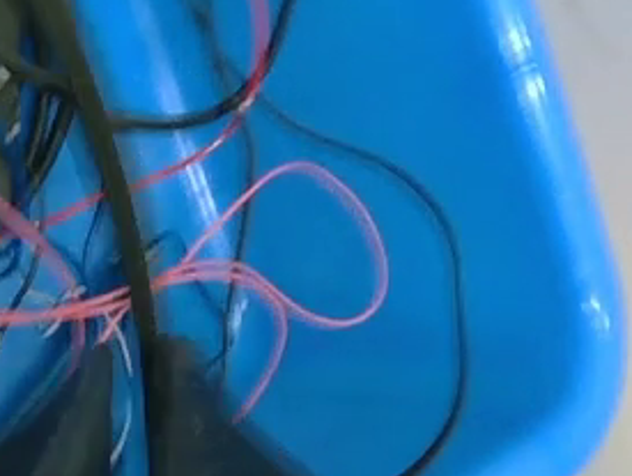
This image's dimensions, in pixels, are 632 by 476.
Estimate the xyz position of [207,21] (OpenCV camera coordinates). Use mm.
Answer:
(-34, -68, 285)

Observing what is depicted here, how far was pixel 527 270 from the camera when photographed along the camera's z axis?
255 millimetres

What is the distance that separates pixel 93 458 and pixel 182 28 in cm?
20.0

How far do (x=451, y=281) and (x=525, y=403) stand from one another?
1.63 inches

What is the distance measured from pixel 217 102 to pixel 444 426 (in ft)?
0.399

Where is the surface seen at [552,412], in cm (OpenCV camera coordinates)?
(5.9, 4.4, 24.1)

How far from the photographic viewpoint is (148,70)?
28.7 centimetres

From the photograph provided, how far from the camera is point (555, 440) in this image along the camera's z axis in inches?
9.11

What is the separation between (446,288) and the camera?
270 millimetres

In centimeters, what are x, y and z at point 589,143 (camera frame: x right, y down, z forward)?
(10.3, -3.6, 36.8)

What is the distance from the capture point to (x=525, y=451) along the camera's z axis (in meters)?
0.228

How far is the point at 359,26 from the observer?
0.267 m

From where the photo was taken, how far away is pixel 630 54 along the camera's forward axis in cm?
35.0

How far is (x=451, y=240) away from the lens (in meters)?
0.266

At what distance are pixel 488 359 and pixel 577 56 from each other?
6.04 inches

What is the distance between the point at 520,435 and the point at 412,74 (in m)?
0.102

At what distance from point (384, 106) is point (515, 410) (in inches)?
3.60

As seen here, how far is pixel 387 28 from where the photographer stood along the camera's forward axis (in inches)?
10.38
